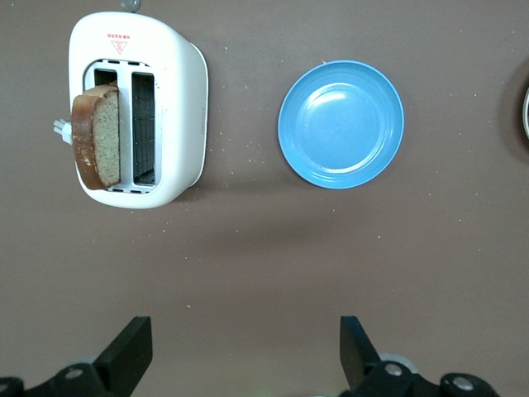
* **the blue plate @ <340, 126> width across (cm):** 20
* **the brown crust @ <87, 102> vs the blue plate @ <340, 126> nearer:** brown crust
